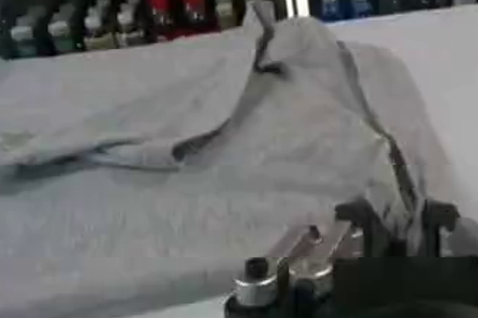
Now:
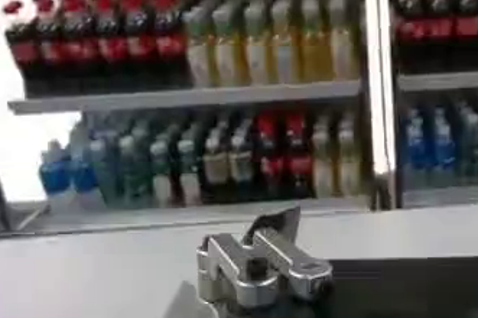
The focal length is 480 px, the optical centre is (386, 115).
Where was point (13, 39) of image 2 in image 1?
out of view
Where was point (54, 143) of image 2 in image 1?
out of view
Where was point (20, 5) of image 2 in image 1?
out of view
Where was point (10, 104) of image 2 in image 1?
out of view
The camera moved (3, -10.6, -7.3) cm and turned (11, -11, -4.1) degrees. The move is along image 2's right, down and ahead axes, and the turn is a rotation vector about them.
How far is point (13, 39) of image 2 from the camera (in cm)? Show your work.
In image 1: out of view, so can't triangulate
Depth: about 116.8 cm
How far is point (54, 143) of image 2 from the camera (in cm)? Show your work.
In image 1: out of view, so can't triangulate
Depth: about 130.9 cm
